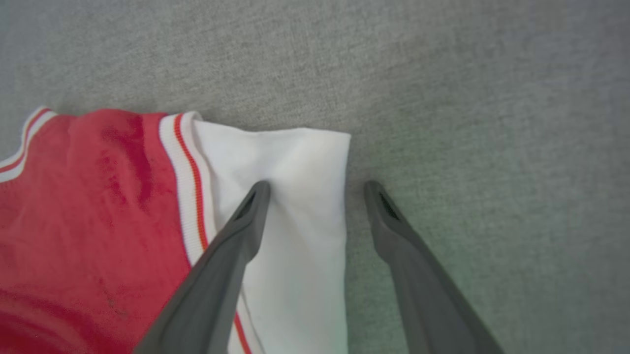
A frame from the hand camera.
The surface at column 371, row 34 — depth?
~3.4 inches
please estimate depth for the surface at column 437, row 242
~3.5 inches
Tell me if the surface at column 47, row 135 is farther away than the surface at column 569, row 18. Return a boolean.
True
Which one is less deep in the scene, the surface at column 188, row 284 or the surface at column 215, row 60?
The surface at column 188, row 284
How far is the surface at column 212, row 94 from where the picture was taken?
~3.8 inches
